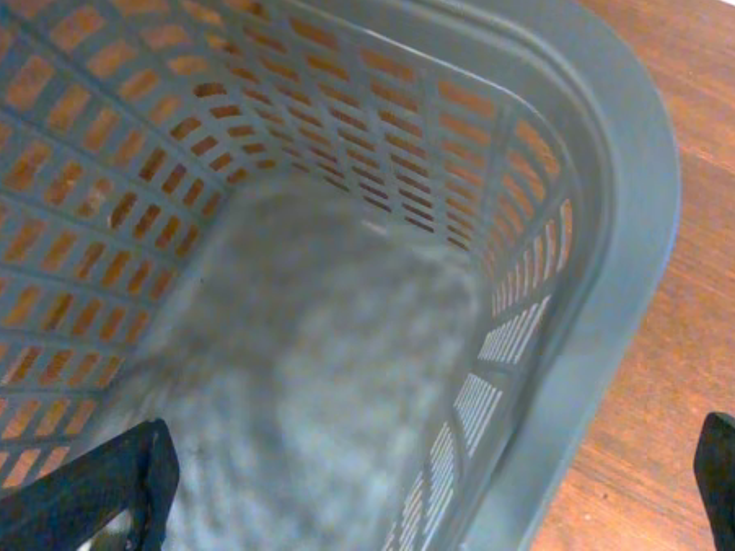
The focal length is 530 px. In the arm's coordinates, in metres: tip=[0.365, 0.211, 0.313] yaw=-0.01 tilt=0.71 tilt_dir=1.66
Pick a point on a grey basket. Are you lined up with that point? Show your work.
Grey basket: pixel (132, 85)
Going straight down, the gripper lands at: (474, 406)
Gap right in the picture: about -0.191 m
Gap up in the picture: about 0.180 m
Picture right, in the arm's axes = (cos(yaw), sin(yaw)) = (cos(-0.01), sin(-0.01)) = (1.000, -0.010)
Picture up, in the arm's axes = (-sin(yaw), cos(yaw)) = (0.010, 1.000)
Move = gap right * picture right + gap up * picture up = -0.191 * (1.000, -0.010) + 0.180 * (0.010, 1.000) = (-0.189, 0.182) m
Target = tip + move = (0.365, 0.211) + (-0.189, 0.182) = (0.176, 0.393) m
Distance to move = sqrt((-0.189)^2 + 0.182^2) = 0.262 m
Lined up (within 0.02 m)? 0.262 >= 0.02, so no
